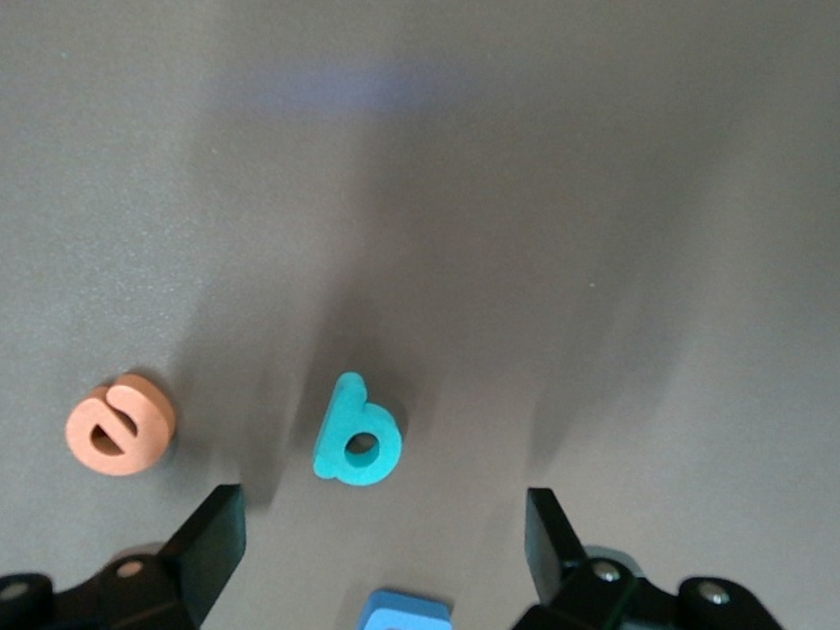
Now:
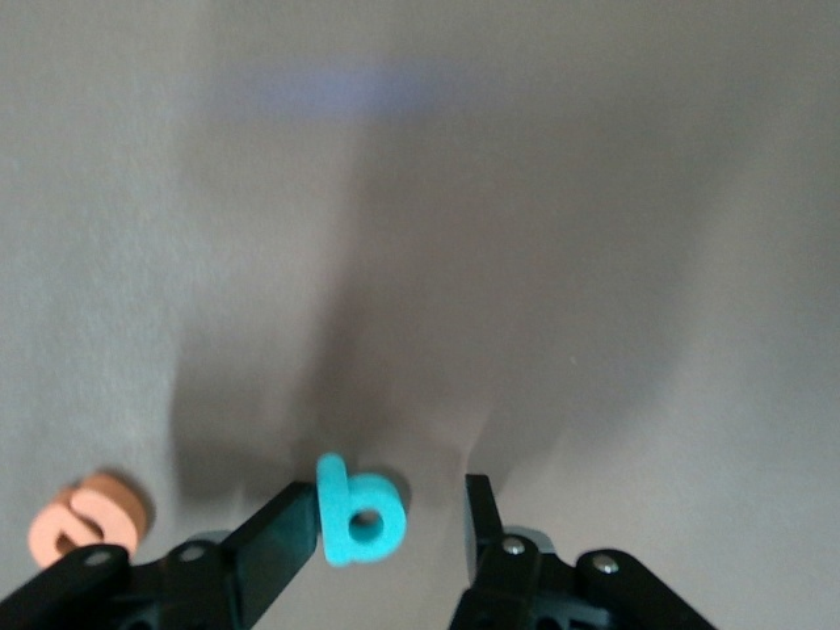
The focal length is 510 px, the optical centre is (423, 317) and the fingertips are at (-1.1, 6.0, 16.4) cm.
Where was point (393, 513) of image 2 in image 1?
[390, 441]
